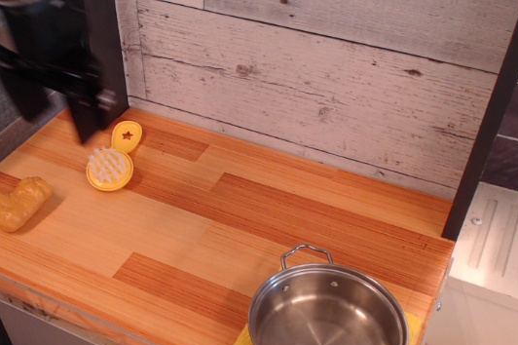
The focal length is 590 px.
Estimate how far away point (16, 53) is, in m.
0.40
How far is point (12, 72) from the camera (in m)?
0.42
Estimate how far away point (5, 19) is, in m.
0.38
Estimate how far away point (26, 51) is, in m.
0.39
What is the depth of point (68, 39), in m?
0.40
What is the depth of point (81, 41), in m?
0.41
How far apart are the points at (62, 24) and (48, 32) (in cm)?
1.4
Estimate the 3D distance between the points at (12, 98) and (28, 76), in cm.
2.7
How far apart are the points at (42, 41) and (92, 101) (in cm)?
4.9
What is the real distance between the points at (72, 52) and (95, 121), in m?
0.06
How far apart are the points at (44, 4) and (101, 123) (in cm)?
9.6
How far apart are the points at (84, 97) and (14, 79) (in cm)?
6.6
